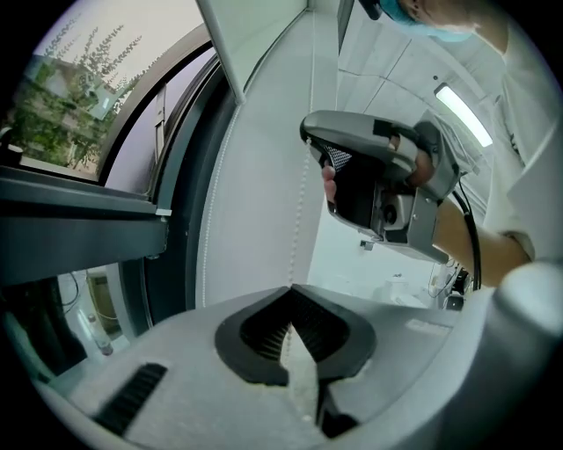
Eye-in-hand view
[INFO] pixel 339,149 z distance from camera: 11cm.
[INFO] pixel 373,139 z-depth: 8cm.
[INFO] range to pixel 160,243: 19cm.
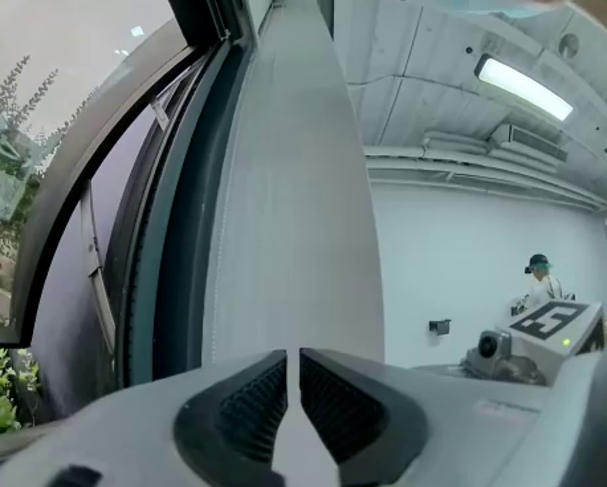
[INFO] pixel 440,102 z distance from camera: 138cm.
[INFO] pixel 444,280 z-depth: 168cm.
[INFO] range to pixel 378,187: 198cm.
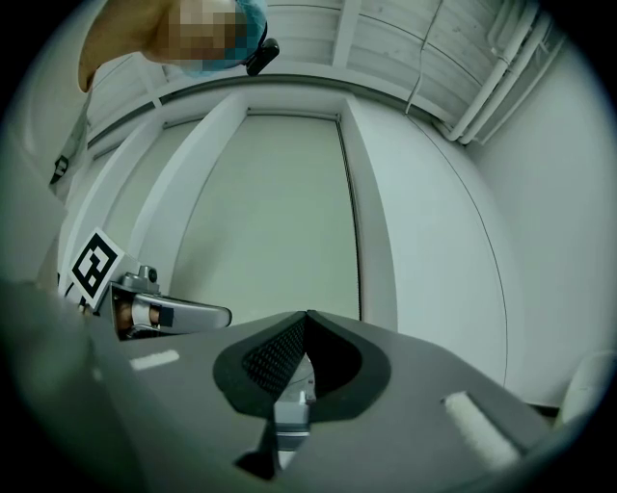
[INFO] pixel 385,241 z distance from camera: 42cm.
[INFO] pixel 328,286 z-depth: 50cm.
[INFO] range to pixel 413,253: 38cm.
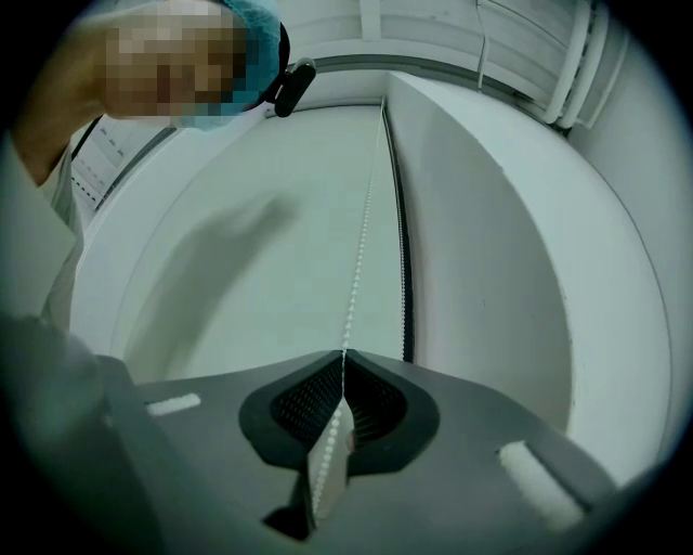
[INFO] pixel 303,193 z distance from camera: 31cm.
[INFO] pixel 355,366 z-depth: 9cm.
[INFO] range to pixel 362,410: 8cm.
